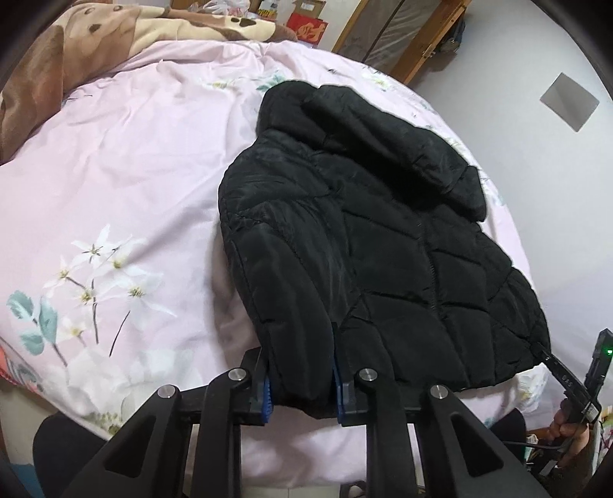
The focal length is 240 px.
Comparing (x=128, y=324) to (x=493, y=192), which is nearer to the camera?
(x=128, y=324)

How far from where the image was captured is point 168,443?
0.144 ft

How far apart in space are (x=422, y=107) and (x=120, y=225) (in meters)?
1.135

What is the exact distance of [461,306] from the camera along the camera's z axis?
0.248 m

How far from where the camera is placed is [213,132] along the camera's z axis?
0.936 feet

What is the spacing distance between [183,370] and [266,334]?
0.283 feet

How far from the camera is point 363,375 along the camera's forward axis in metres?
0.074

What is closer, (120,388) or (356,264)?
(120,388)

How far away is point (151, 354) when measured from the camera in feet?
0.427

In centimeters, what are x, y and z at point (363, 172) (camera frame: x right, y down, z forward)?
(7.8, -12.9, 30.0)

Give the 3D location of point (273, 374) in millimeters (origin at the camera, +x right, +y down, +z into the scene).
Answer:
(-13, 43, 89)

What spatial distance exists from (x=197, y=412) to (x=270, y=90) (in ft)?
1.418

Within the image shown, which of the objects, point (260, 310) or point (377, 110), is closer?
point (260, 310)

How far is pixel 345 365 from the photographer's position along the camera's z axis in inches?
3.21

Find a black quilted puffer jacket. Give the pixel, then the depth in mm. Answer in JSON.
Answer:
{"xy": [383, 245], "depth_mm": 242}

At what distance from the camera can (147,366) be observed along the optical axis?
12.3 centimetres

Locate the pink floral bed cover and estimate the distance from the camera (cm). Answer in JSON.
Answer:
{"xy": [127, 184], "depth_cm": 20.2}

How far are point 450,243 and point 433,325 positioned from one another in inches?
5.57

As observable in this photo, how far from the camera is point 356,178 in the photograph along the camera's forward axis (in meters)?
0.287
